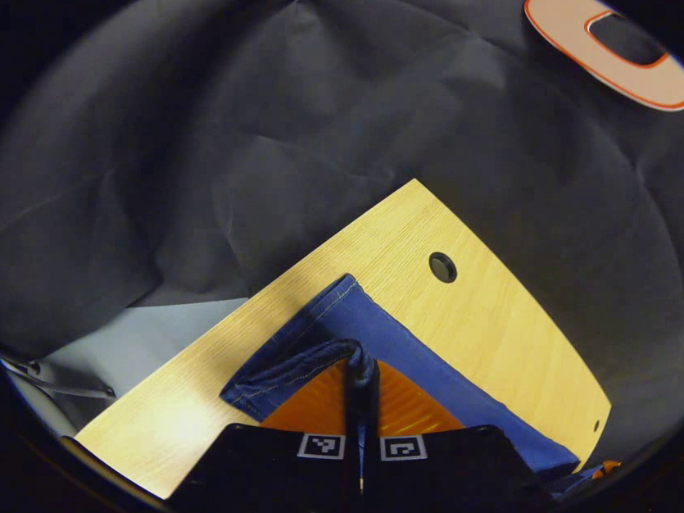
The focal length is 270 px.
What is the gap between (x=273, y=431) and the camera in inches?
2.64

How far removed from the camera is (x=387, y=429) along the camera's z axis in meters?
0.075

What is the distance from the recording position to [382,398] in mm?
96

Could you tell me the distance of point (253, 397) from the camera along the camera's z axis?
21.7 cm

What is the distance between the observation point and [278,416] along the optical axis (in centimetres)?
8.3

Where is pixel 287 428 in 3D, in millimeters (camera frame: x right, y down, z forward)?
(-22, 72, 76)

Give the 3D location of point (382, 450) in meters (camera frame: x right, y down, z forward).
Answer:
(0.011, 0.069, 0.060)

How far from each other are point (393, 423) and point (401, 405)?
1.3 cm

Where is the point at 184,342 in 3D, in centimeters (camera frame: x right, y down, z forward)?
(-67.7, 41.5, 91.7)

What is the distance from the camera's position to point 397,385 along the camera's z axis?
0.106 metres

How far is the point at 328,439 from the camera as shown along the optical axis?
0.217ft

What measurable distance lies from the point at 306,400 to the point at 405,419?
42 mm

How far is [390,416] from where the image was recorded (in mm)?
83

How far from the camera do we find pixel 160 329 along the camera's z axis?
89.2 cm
